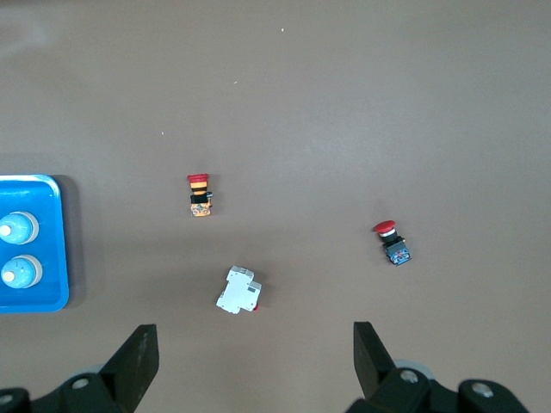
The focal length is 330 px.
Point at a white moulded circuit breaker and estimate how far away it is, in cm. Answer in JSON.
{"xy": [238, 292], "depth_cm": 61.3}
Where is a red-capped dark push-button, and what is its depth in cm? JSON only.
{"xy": [393, 243], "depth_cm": 60.2}
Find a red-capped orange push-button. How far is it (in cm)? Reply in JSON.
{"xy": [200, 194], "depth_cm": 60.9}
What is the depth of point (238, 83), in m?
0.616
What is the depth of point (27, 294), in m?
0.659
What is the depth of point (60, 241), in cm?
62.0
